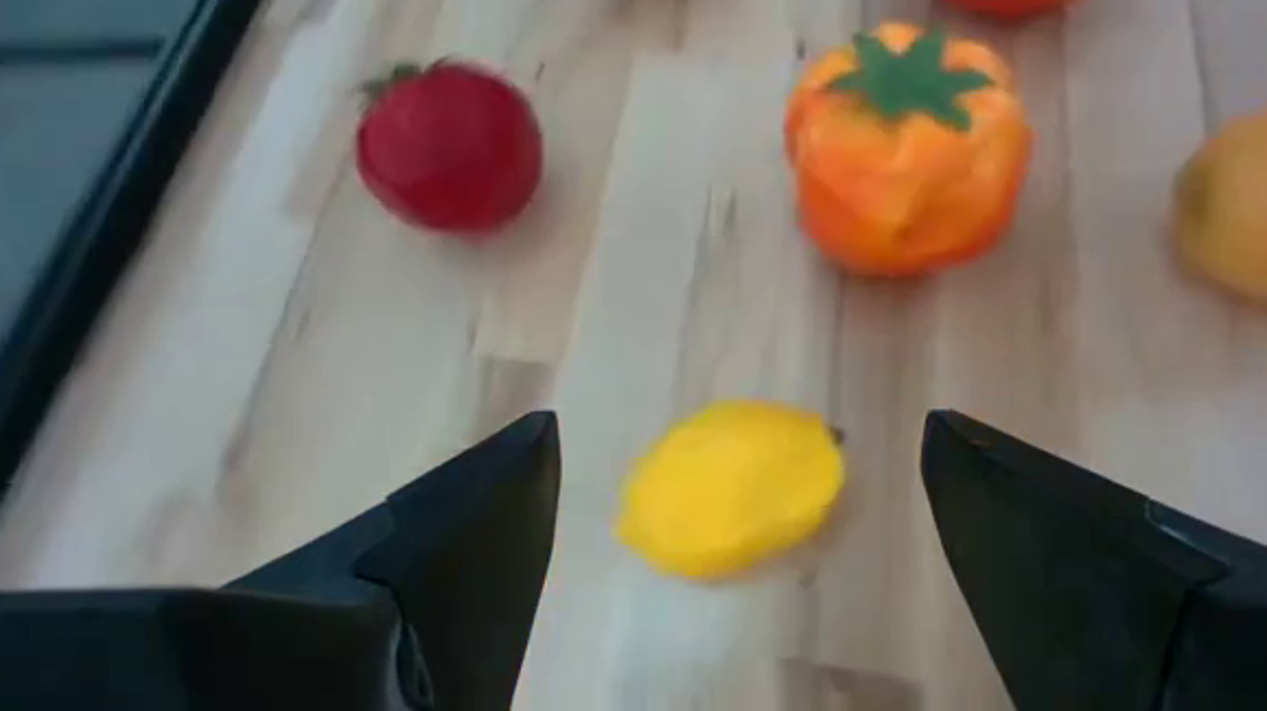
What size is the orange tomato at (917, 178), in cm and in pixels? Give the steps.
Physical size: about 7.4 cm
Endpoints: (870, 36), (946, 264)
Apparent size = sqrt((946 - 870)^2 + (264 - 36)^2) = 240 px
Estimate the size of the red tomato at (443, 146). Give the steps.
Physical size: about 6.4 cm
Endpoints: (357, 146), (541, 146)
Apparent size = 541 - 357 = 184 px
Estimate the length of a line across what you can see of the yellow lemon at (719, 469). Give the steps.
Physical size: about 4.3 cm
Endpoints: (694, 416), (761, 559)
Apparent size = sqrt((761 - 694)^2 + (559 - 416)^2) = 158 px
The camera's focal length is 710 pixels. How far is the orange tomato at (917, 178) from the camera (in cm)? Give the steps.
Distance = focal length * physical size / apparent size = 710 * 7.4 / 240 = 21.9 cm
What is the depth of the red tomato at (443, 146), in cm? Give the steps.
Distance = focal length * physical size / apparent size = 710 * 6.4 / 184 = 24.7 cm
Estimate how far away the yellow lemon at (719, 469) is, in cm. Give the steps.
Distance = focal length * physical size / apparent size = 710 * 4.3 / 158 = 19.3 cm
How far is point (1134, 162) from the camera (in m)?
0.249
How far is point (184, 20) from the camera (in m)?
0.370
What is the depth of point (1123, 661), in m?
0.065
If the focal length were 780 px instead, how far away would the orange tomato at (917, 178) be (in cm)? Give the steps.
Distance = focal length * physical size / apparent size = 780 * 7.4 / 240 = 24.1 cm
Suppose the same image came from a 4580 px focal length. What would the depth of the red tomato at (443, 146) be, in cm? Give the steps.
Distance = focal length * physical size / apparent size = 4580 * 6.4 / 184 = 159.3 cm
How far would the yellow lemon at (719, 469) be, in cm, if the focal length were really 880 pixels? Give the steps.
Distance = focal length * physical size / apparent size = 880 * 4.3 / 158 = 23.9 cm
